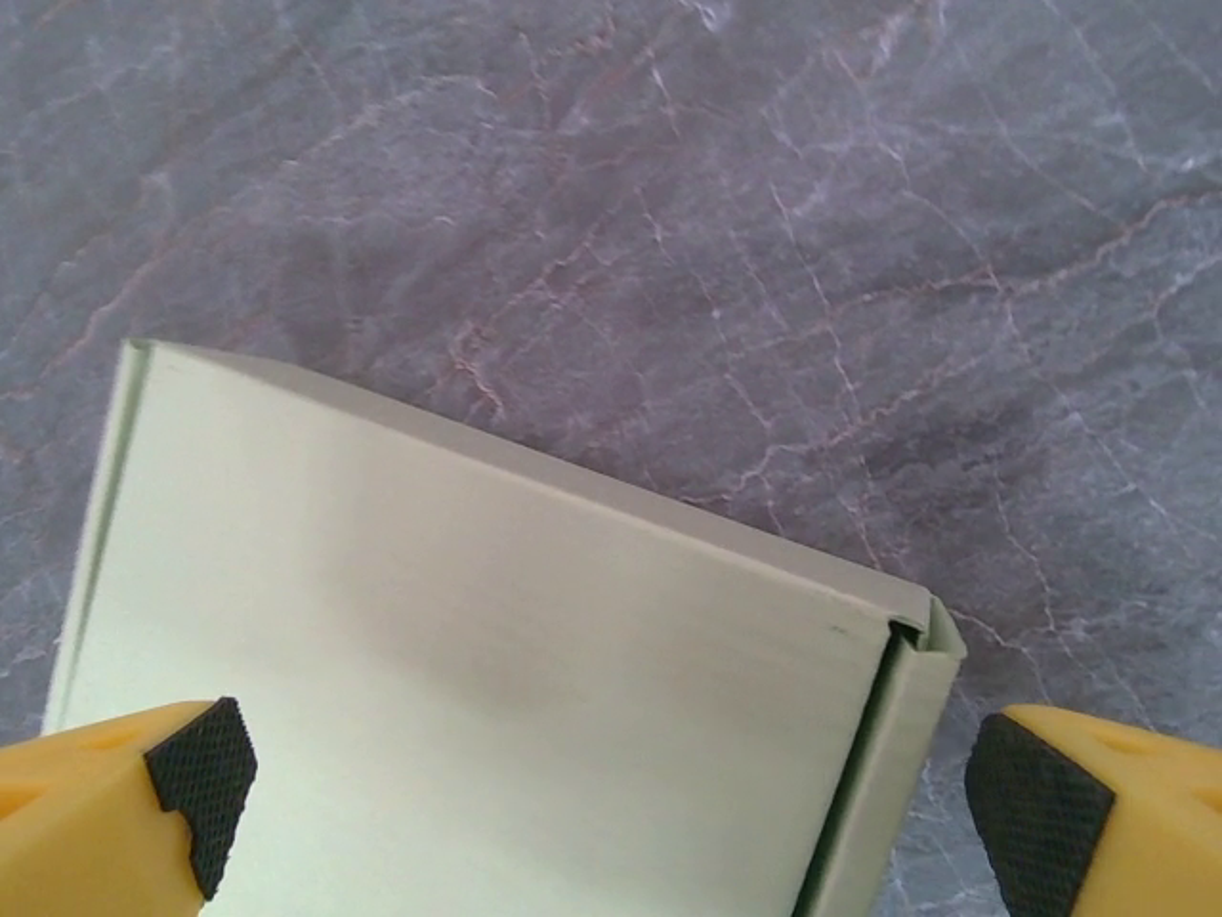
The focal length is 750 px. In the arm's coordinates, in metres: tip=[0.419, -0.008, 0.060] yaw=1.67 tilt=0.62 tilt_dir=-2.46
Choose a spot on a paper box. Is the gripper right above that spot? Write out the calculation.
Paper box: pixel (541, 688)
Spot straight below the gripper: (651, 706)
Error right in the image ≈ -0.017 m
Error up in the image ≈ 0.002 m
Image right, in the arm's axes = (cos(yaw), sin(yaw)) = (cos(1.67), sin(1.67)) = (-0.099, 0.995)
Image up, in the arm's axes = (-sin(yaw), cos(yaw)) = (-0.995, -0.099)
Move = error right · image right + error up · image up = -0.017 · (-0.099, 0.995) + 0.002 · (-0.995, -0.099) = (0.000, -0.017) m
Goal = tip + move = (0.419, -0.008) + (0.000, -0.017) = (0.419, -0.025) m
Length of the move = √(0.000² + (-0.017)²) = 0.017 m
Lined up (within 0.02 m)? 0.017 < 0.02, so yes
